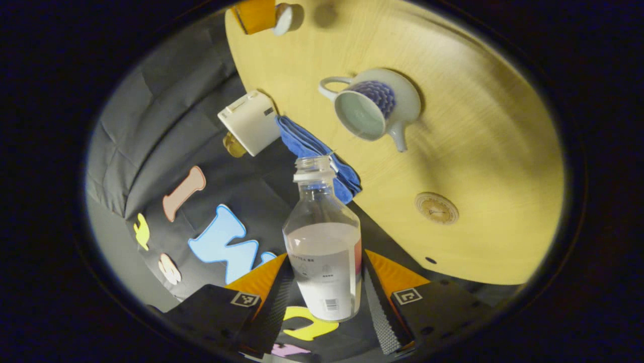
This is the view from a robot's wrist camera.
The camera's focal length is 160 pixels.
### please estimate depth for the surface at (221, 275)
46.5 cm.

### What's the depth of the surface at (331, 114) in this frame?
29.7 cm.

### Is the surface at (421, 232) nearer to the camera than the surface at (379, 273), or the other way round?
The surface at (379, 273).

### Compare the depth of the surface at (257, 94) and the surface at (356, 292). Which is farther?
The surface at (257, 94).

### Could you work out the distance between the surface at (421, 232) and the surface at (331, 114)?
44.3 cm.

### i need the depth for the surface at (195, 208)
52.8 cm.

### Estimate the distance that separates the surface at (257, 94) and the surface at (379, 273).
56.2 cm.

